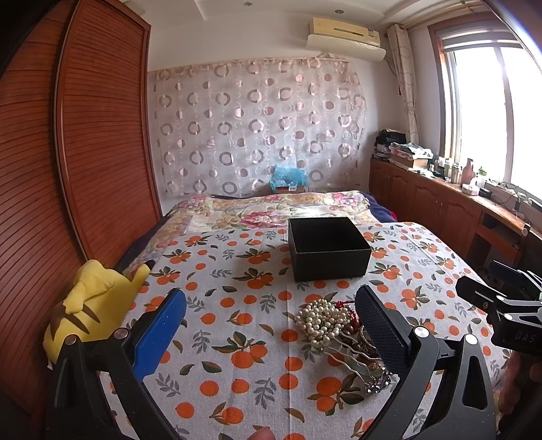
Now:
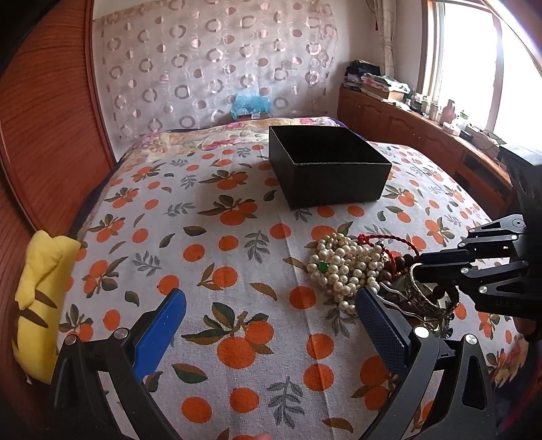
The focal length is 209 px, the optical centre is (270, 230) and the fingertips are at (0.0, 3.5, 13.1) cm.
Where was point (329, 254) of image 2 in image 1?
[309, 311]
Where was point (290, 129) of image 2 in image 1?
[303, 224]
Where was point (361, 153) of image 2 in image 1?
[353, 241]
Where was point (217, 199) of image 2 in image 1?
[247, 270]
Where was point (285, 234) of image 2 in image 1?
[287, 297]
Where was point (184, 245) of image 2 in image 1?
[222, 297]
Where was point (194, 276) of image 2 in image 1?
[226, 316]
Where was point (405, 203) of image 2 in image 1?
[389, 277]
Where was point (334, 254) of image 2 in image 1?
[312, 311]
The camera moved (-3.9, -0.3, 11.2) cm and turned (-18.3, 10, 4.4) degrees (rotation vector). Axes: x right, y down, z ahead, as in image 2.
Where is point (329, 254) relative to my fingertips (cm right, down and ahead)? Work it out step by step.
Match in image 1: (309, 311)
Lens distortion: small
Corrected for the turn = (309, 311) rotated by (18.3, -10, -4.4) degrees = (274, 238)
Shift in x = 274 - 329 = -55 px
Pixels from centre = 274 - 270 = 4 px
Depth = (focal length · move right - pixels from centre · move ahead) / shift = (209 · (-3.9) - 4 · 11.2) / (-55) = (-815.1 - 44.8) / (-55) = -859.9 / (-55) = 15.6 cm
Right of the camera = (x - centre x) · depth / focal length = (329 - 270) · 15.6 / 209 = 4.4 cm
Down from the camera = (y - centre y) · depth / focal length = (254 - 230) · 15.6 / 209 = 1.8 cm
From the fingertips = (right, down, depth) - fingertips = (4.4, 1.8, 15.6) - (0.0, 3.5, 13.1) = (4.4, -1.7, 2.5) cm
Would closing now pinch that exact spot? no
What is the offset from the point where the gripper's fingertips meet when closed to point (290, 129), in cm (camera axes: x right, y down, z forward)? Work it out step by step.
Match in image 1: (303, 224)
Lens distortion: small
Corrected for the turn = (303, 224) rotated by (18.3, -10, -4.4) degrees = (264, 153)
Shift in x = 264 - 290 = -26 px
Pixels from centre = 264 - 270 = -6 px
Depth = (focal length · move right - pixels from centre · move ahead) / shift = (209 · (-3.9) - (-6) · 11.2) / (-26) = (-815.1 - (-67.2)) / (-26) = -747.9 / (-26) = 28.8 cm
Right of the camera ≈ 3.0 cm
Down from the camera ≈ -15.2 cm
From the fingertips = (right, down, depth) - fingertips = (3.0, -15.2, 28.8) - (0.0, 3.5, 13.1) = (3.0, -18.7, 15.7) cm
Would closing now pinch that exact spot? no
